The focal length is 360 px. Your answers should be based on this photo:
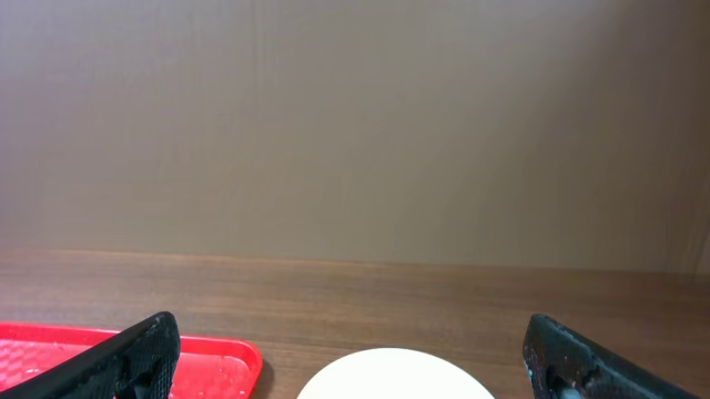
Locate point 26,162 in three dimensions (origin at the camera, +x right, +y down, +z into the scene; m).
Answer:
(-0.603, -0.067, 0.660)

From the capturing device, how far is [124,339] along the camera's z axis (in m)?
0.074

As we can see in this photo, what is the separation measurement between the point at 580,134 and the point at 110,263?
83.4 centimetres

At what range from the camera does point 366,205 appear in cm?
62.5

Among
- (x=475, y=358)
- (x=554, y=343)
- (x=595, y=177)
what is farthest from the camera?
(x=595, y=177)

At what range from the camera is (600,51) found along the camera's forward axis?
1.723ft

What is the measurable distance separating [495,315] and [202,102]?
1.843ft

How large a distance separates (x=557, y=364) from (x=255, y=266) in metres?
0.603

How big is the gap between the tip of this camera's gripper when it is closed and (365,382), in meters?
0.310

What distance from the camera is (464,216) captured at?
0.616 meters

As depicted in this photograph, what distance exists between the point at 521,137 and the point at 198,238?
594 millimetres

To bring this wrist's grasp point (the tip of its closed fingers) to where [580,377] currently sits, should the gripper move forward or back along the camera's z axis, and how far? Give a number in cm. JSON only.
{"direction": "back", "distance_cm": 2.2}

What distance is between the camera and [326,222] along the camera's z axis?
0.641m

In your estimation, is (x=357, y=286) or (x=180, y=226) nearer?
(x=357, y=286)

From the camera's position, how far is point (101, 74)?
0.600 m

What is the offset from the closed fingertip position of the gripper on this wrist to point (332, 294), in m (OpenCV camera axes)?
(-0.030, 0.112, 0.457)

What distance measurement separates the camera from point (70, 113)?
0.625 metres

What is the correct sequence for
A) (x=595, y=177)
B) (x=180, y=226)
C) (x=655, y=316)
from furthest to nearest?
1. (x=180, y=226)
2. (x=595, y=177)
3. (x=655, y=316)

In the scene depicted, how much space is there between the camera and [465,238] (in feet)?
2.057

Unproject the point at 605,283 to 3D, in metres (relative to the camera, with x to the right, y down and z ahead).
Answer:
(0.414, 0.139, 0.582)

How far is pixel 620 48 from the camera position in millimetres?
522

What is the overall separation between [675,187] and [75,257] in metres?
1.050

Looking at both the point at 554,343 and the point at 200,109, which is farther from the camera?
the point at 200,109

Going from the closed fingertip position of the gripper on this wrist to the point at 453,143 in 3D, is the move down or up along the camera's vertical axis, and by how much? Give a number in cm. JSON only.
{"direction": "up", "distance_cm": 12.3}

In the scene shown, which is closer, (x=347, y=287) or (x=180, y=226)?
(x=347, y=287)

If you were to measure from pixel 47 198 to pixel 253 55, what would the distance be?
1.619 feet

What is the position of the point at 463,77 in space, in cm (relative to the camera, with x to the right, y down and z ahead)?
(17.1, -18.7, 55.2)
